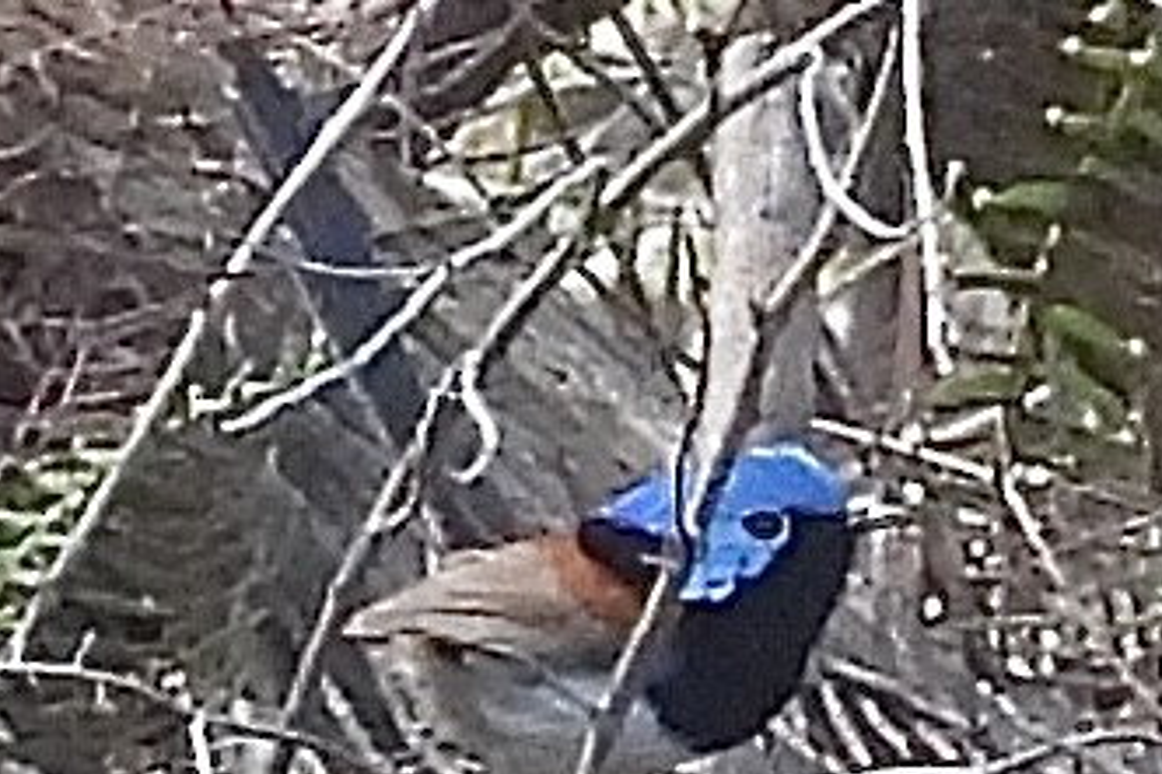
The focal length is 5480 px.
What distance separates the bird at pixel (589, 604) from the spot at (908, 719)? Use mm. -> approximately 48 millimeters
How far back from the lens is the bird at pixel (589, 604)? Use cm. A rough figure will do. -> approximately 75 centimeters
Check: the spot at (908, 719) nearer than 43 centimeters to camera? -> no
